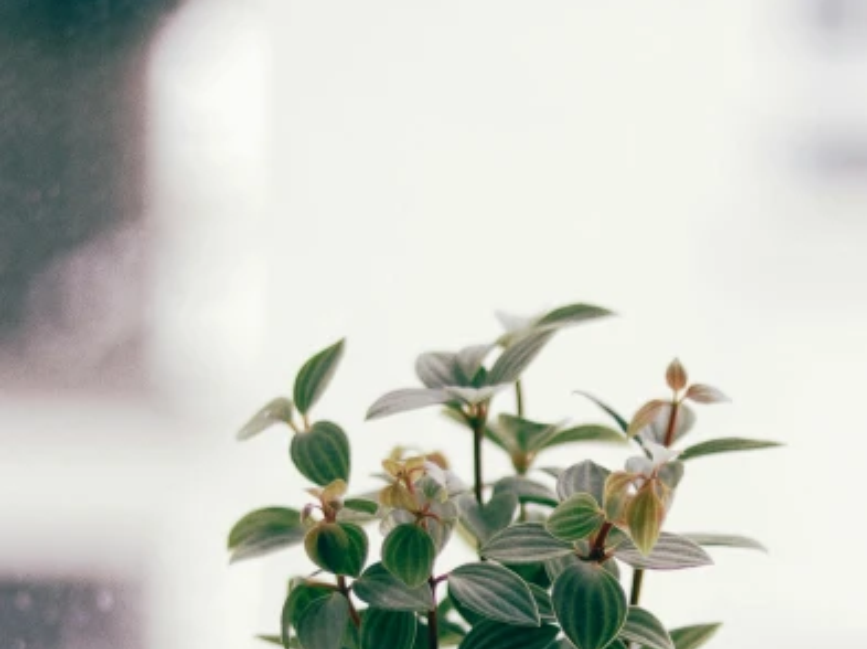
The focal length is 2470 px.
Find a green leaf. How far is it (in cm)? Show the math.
Pixel: (724, 447)
Edges: (678, 455), (779, 442)
Size in pixels = sqrt((779 - 678)^2 + (455 - 442)^2) = 102 px
Physical size: about 3.0 cm
Depth = focal length * physical size / size in pixels = 2470 * 3.0 / 102 = 72.6 cm
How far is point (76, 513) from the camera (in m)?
0.887
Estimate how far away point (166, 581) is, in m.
0.891
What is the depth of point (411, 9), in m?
0.877
